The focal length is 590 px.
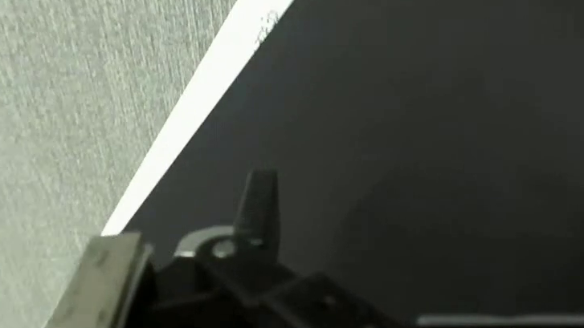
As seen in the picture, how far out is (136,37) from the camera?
99.0 centimetres

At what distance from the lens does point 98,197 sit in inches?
49.41

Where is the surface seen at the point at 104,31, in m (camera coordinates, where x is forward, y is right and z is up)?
(1.000, -0.313, 0.223)

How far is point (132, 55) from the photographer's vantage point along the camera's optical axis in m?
1.015

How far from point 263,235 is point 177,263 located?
19 millimetres

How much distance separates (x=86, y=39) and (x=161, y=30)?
147 millimetres

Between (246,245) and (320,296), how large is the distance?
29 mm

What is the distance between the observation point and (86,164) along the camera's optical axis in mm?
1205

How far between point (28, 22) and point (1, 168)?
380 mm

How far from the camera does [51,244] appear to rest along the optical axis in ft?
4.568

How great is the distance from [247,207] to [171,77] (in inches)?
36.18

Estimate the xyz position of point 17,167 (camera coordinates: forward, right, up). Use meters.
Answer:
(1.261, -0.562, -0.005)

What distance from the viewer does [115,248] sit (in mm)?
114

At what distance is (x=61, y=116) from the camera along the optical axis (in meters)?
1.143

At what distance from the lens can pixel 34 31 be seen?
104.0cm

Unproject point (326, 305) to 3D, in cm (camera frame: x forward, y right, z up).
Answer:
(9.2, 0.5, -2.2)

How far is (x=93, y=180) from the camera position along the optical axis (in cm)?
122.9
